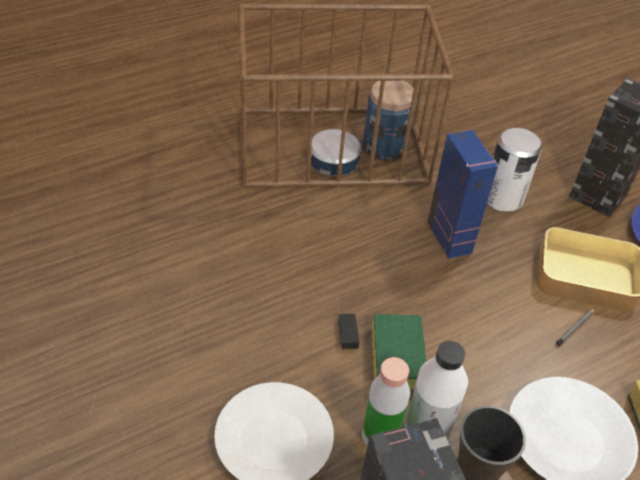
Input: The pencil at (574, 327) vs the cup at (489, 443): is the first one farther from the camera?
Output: yep
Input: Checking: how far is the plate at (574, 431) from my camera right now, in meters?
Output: 0.96m
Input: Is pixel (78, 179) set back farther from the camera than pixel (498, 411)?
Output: yep
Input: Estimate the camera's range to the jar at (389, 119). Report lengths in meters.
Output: 1.23m
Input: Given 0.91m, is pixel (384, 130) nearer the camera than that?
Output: nope
